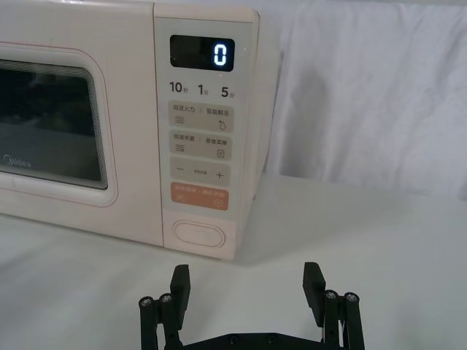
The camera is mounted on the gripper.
<question>How far away does the button at x=192, y=232 sit from the point where this was shot?
[A] 16.4 centimeters
[B] 57.1 centimeters
[C] 8.8 centimeters
[D] 30.6 centimeters</question>
<answer>D</answer>
<question>What is the length of the button at x=192, y=232 at its widest or tallest, whichever is longer?
[A] 10.7 centimeters
[B] 5.7 centimeters</question>
<answer>B</answer>
